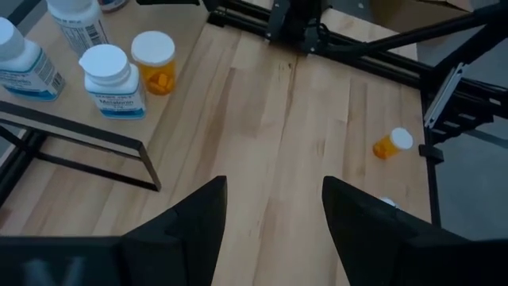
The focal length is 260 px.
To get the white medicine bottle at pixel (x=76, y=14) out of the picture by the longest sideways route, do I slide it right or left?
A: left
B: right
Answer:
B
If this photo were rotated 180 degrees, would the carried orange bottle at pixel (x=152, y=48) end up left of centre?
A: no
B: yes
Answer:
A
